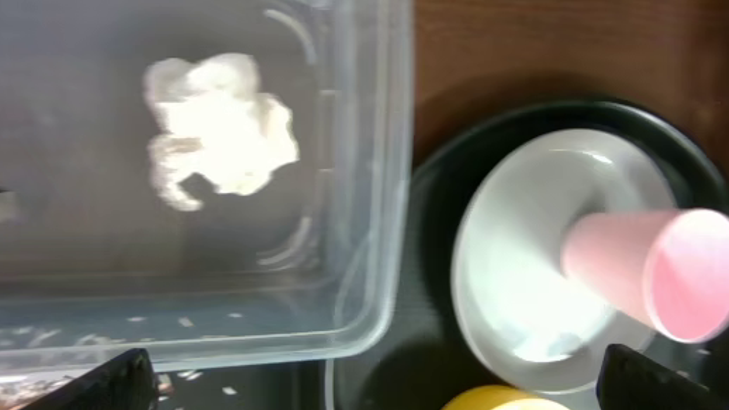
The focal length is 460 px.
[request] camera to the spot at pixel (138, 278) longer than camera to the spot at pixel (562, 264)?
[reply] No
[request] Find the depth of the spot at pixel (603, 221). (Unit: millimeters)
[reply] 303 mm
[request] Kindly provide the distance between the spot at pixel (562, 264) and the spot at pixel (673, 406). (Unit: millimeters)
[reply] 281 mm
[request] How long would a straight line from the spot at pixel (355, 274) to the spot at pixel (603, 221) be? (Unit: millimeters)
[reply] 188 mm
[request] Tell me the distance between the camera and the spot at pixel (355, 274). (Unit: millimeters)
[reply] 215 mm
[request] What's the distance to the spot at pixel (604, 244) from the camera position? (Unit: millimeters)
[reply] 286 mm
[request] What's the front-to-back distance from the spot at pixel (673, 406) to the spot at pixel (417, 103), relative to the camera? (Unit: millimeters)
[reply] 230 mm
